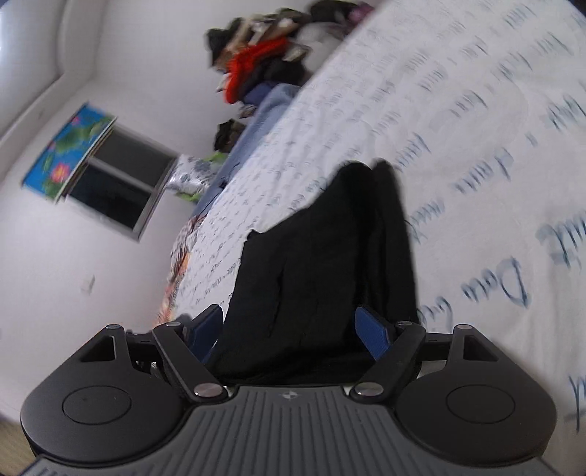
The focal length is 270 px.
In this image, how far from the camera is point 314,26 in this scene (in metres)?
1.570

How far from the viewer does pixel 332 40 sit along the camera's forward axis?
5.083 feet

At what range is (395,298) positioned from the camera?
0.499 ft

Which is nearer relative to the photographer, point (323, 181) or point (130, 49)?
point (323, 181)

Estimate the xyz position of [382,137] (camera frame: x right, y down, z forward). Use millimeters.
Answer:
(86, -104, 235)

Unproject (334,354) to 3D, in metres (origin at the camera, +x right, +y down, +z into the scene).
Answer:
(0.025, 0.063, 0.152)

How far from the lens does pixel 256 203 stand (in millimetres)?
523

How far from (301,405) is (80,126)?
3598 millimetres

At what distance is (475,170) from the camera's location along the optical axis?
132 millimetres

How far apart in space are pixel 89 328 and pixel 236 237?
2.247m

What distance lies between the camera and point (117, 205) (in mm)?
2341

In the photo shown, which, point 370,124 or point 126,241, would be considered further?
point 126,241

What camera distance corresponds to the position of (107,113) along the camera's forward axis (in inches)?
97.14

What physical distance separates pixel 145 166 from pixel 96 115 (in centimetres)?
102.9

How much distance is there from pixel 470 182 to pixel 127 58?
3.611m

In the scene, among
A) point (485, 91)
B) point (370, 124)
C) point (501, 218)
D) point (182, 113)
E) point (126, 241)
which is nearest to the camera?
point (501, 218)

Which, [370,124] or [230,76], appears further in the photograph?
[230,76]

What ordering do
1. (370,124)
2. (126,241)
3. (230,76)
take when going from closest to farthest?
1. (370,124)
2. (230,76)
3. (126,241)

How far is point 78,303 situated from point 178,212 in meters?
1.379

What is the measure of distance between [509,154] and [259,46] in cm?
214.4

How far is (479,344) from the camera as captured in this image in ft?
0.222

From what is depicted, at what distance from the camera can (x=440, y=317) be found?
12.3 centimetres

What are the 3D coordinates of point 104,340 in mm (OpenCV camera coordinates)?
(-58, 29, 67)
